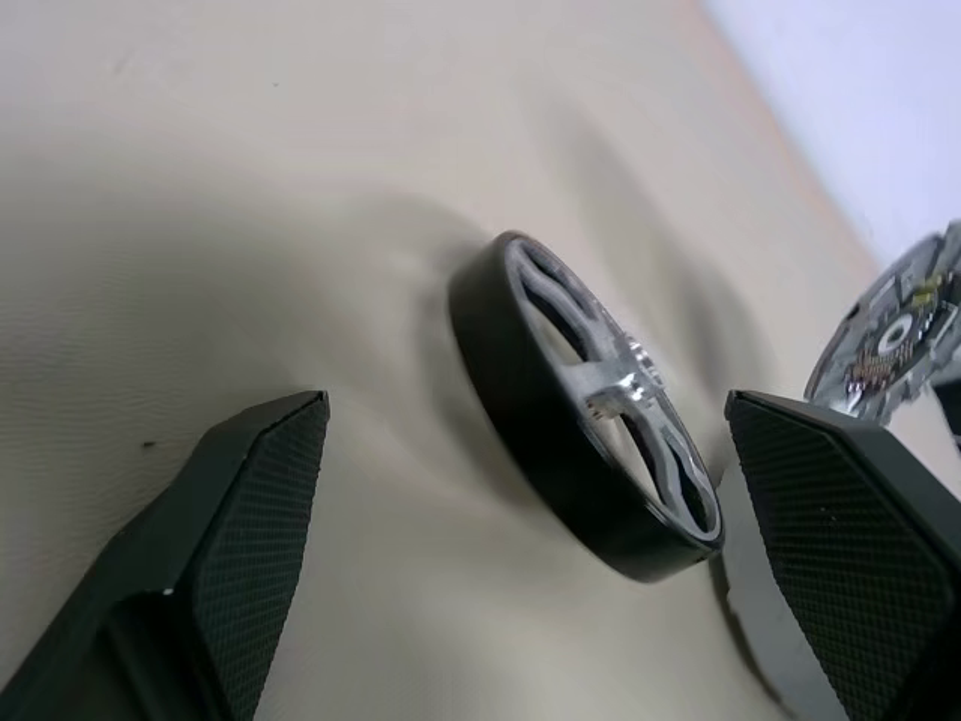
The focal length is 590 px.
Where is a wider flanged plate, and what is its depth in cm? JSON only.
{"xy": [515, 296], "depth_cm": 11.9}
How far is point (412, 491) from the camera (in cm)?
11.0
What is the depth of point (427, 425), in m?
0.12
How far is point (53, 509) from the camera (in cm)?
7.4
